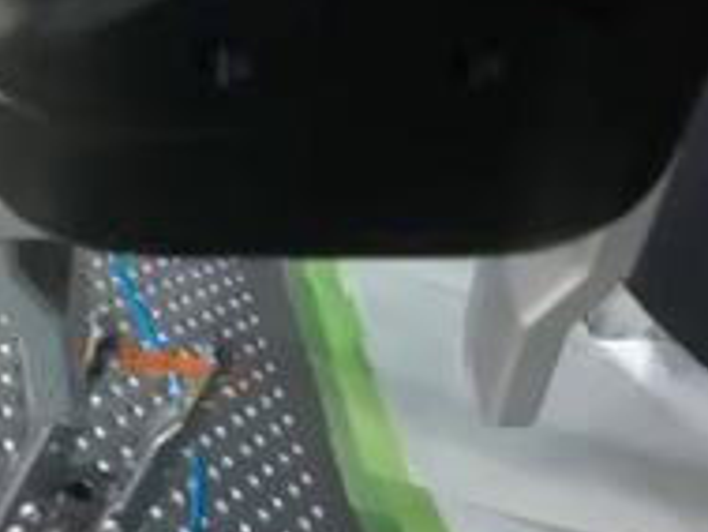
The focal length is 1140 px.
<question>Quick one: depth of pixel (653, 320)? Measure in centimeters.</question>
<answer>I'd estimate 90.6 cm.</answer>
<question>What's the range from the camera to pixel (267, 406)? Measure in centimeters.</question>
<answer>53.5 cm or so.</answer>
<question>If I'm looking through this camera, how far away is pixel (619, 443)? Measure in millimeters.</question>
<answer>About 724 mm.</answer>
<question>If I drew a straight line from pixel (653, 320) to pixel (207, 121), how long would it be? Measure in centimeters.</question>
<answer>85.6 cm</answer>
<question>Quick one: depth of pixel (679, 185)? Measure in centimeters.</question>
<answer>Close to 91.7 cm.</answer>
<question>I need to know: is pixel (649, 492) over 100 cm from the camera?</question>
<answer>No.</answer>
